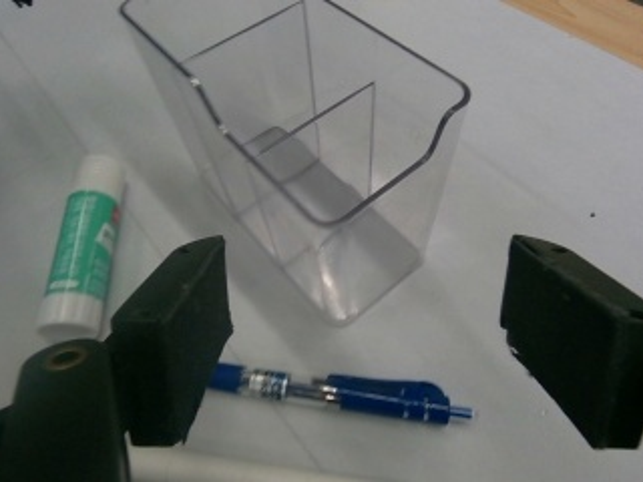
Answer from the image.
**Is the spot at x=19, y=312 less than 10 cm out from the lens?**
Nope.

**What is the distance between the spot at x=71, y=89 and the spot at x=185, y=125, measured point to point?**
About 166 mm.

